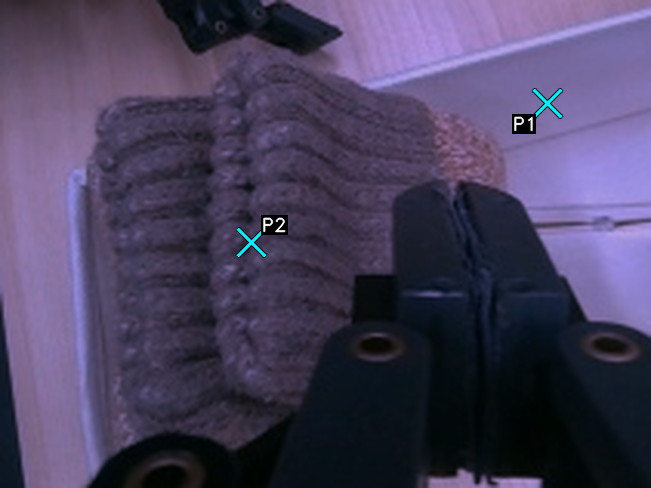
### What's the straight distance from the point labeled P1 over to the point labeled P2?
17.0 cm

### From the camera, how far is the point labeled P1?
25.8 cm

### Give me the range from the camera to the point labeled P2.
13.5 cm

